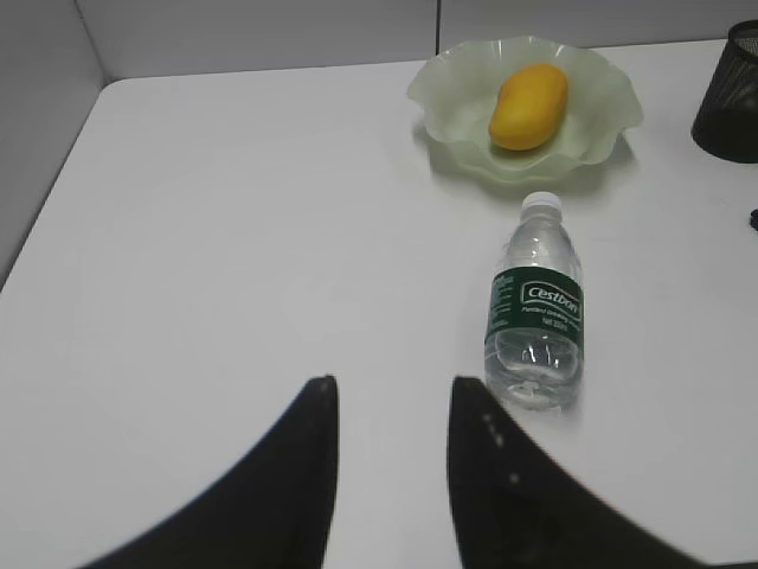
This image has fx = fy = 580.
the bottle at (535, 326) L/R ... Right.
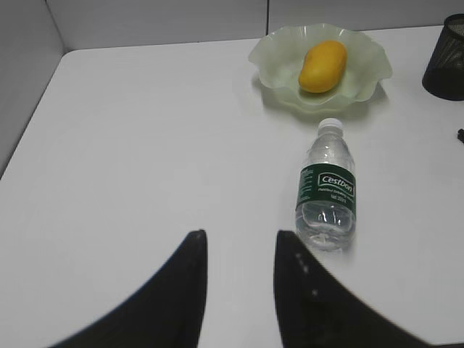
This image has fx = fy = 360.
the bottle at (326, 204) L/R ... Right.
